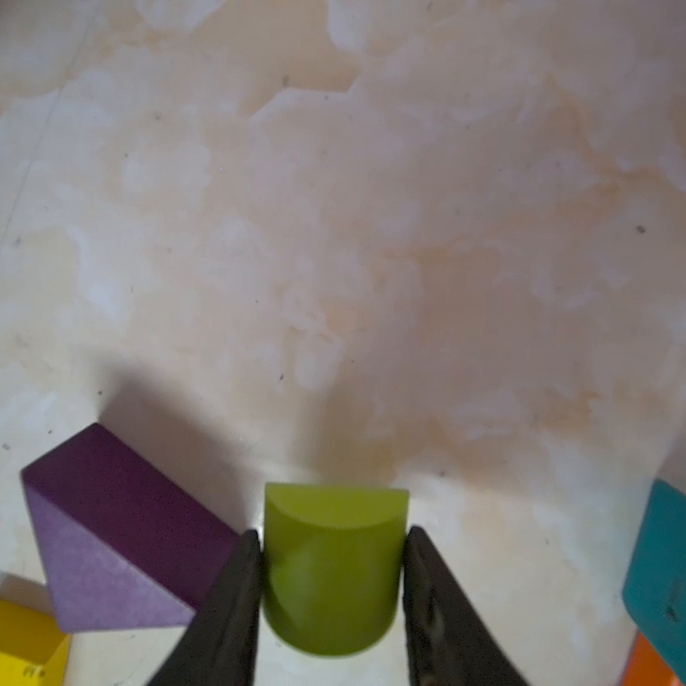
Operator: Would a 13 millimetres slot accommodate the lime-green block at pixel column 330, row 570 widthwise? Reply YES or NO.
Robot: NO
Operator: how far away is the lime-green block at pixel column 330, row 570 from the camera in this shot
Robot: I'd say 0.086 metres.
